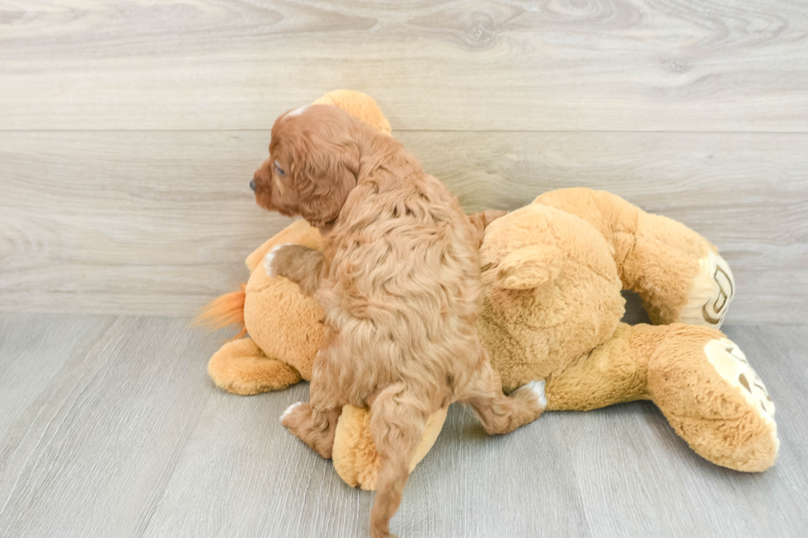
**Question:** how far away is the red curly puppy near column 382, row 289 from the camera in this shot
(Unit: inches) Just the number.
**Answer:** 20.1

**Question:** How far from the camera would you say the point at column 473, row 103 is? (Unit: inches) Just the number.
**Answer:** 25.6

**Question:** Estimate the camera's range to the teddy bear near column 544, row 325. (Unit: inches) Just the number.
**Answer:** 23.0

